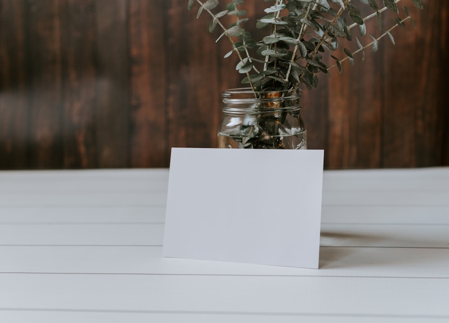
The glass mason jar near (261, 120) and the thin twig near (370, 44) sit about 0.13 m from each other.
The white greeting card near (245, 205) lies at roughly 0.62 m from the camera.
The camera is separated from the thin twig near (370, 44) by 0.63 m.
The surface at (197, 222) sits 0.63 m from the camera.
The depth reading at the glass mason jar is 0.63 m.
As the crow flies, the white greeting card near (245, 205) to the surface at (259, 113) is 0.09 m.
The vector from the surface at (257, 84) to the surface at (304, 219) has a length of 0.14 m.
